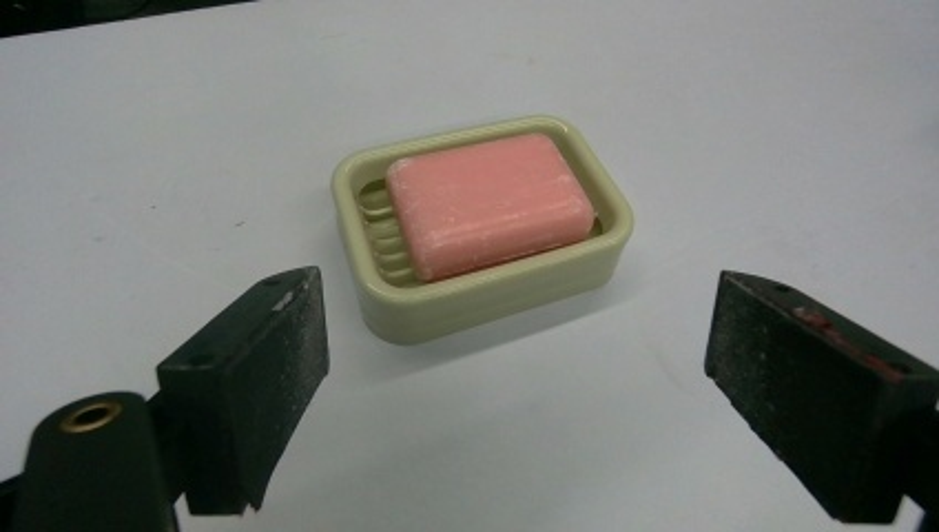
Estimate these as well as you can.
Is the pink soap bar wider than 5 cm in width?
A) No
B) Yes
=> B)
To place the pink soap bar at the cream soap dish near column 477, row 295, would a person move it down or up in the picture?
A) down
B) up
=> A)
